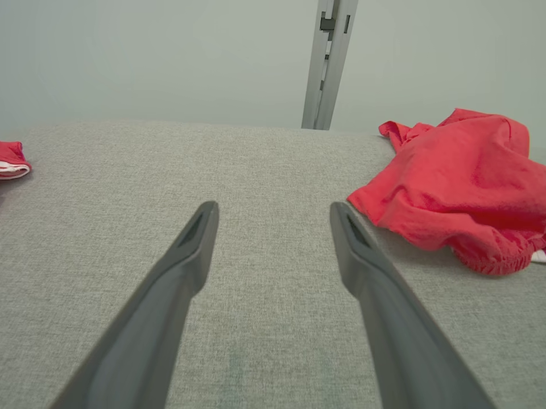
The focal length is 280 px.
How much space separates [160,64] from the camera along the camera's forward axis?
1.960 ft

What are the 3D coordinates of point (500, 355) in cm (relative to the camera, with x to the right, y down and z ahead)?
(13.9, 9.2, 16.9)

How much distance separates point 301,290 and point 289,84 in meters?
0.564

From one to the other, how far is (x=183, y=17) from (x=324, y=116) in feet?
1.254

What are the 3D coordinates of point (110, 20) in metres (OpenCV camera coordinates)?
(-0.333, -0.378, 0.537)

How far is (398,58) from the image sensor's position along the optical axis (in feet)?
2.018

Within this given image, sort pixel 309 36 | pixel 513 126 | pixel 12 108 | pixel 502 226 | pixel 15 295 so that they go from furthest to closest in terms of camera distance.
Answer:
pixel 12 108
pixel 309 36
pixel 513 126
pixel 502 226
pixel 15 295

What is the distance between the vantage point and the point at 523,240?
20.0 centimetres

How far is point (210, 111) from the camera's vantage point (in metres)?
0.669

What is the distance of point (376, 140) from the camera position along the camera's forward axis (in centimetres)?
39.4

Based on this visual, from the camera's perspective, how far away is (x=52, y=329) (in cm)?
15.9

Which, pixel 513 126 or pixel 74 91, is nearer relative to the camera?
pixel 513 126

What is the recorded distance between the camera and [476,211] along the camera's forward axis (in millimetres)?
198

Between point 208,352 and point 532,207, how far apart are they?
0.773 ft

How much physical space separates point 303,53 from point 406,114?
306 millimetres

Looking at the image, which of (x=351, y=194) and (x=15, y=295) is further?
(x=351, y=194)

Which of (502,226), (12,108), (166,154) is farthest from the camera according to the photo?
(12,108)

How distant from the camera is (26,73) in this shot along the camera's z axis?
23.08 inches

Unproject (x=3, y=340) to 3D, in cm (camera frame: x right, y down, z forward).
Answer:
(-15.6, 7.9, 15.1)

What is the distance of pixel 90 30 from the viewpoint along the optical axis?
54.5 centimetres

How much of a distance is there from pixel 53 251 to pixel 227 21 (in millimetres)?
548

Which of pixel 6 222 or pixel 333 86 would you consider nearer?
pixel 6 222

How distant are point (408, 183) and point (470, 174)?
57mm
